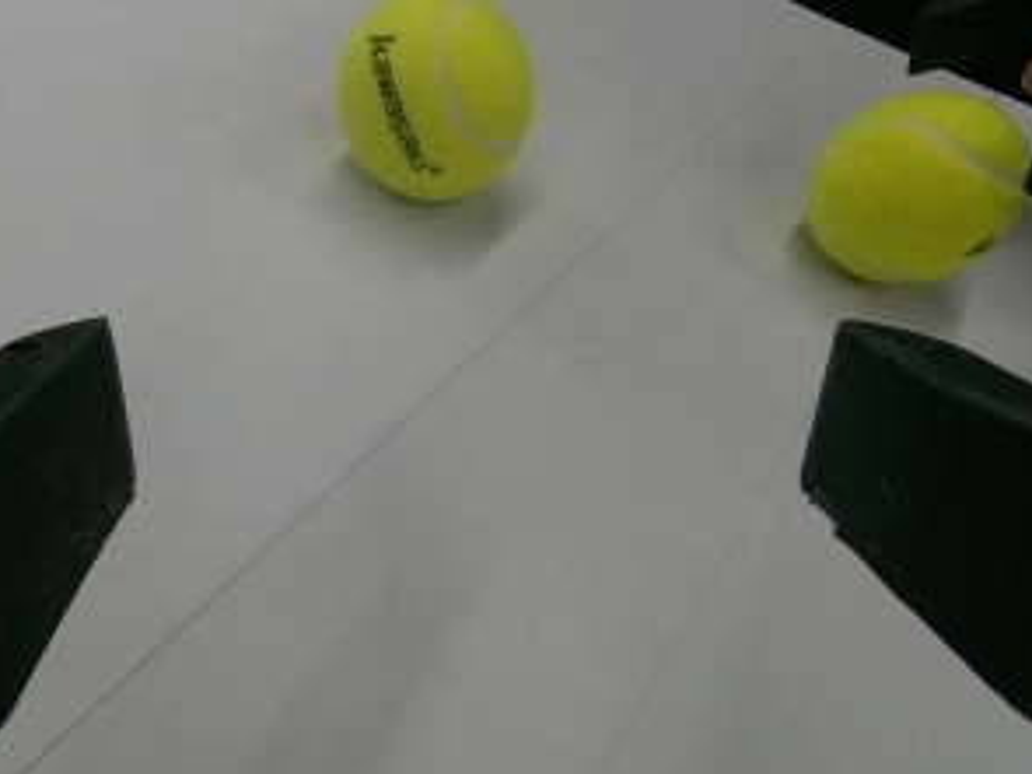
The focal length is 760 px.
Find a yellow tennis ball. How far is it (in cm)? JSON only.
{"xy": [439, 71], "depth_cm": 22.5}
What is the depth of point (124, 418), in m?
0.092
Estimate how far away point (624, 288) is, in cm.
26.4
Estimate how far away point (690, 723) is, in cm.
17.6
